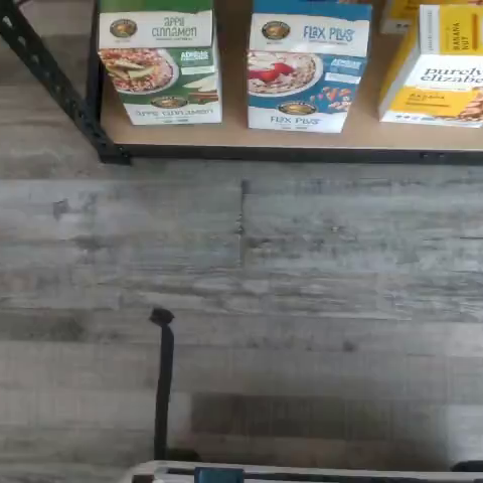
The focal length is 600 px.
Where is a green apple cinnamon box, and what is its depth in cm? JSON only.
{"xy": [157, 44], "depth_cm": 64.8}
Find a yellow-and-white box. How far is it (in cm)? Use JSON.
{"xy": [452, 72], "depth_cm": 66.1}
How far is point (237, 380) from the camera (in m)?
0.868
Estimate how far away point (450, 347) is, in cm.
84.5
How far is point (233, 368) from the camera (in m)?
0.870
